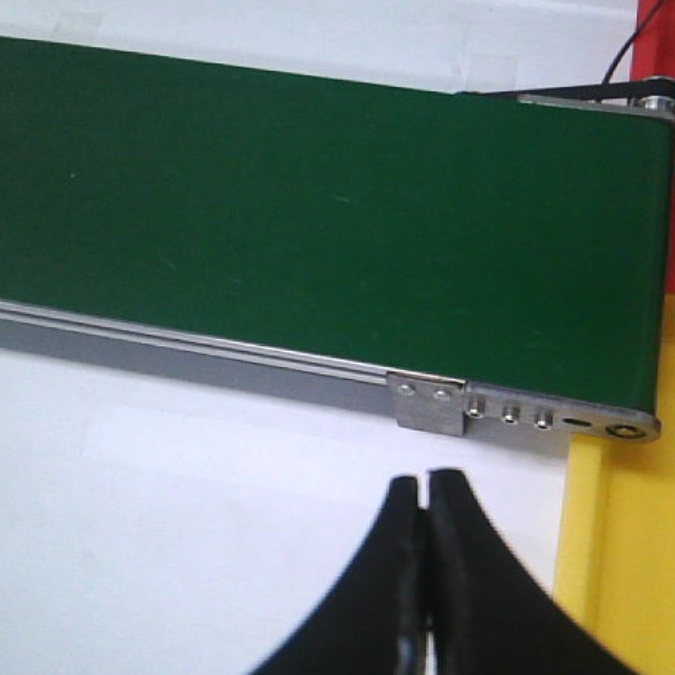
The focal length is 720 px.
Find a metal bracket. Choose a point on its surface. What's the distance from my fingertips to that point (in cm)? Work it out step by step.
Where the fingertips would meet: pixel (439, 531), depth ≈ 11.7 cm
Metal bracket: pixel (428, 401), depth ≈ 32.1 cm
Ahead = object depth − fingertip depth = 32.1 − 11.7 = 20.4 cm
Right of the fingertips ≈ 0.0 cm
Down from the fingertips ≈ -0.1 cm
Total distance = √(ahead² + right² + down²) = √(20.4² + 0.0² + (-0.1)²) = 20.4 cm
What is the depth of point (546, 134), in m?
0.348
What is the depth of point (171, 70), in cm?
37.3
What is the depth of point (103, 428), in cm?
37.4
